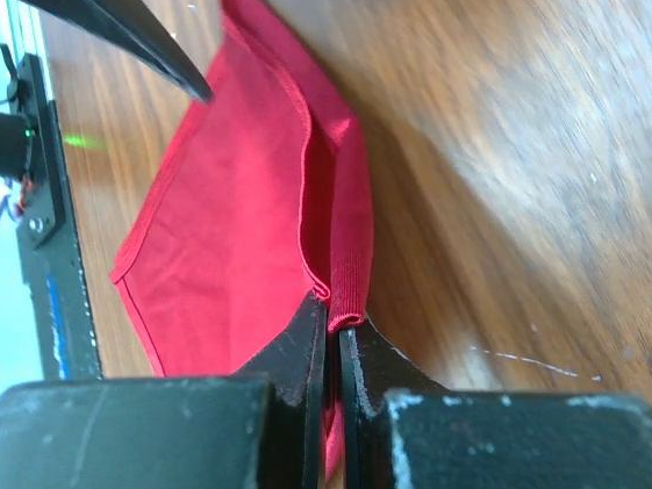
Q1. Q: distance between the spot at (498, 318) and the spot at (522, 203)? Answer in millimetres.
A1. 43 mm

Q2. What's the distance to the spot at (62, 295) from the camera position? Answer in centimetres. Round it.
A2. 43 cm

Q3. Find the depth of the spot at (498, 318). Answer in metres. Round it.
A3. 0.17 m

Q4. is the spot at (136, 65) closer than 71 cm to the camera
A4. yes

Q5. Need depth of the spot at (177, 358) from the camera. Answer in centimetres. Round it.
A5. 30 cm

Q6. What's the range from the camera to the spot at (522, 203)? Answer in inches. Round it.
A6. 6 in

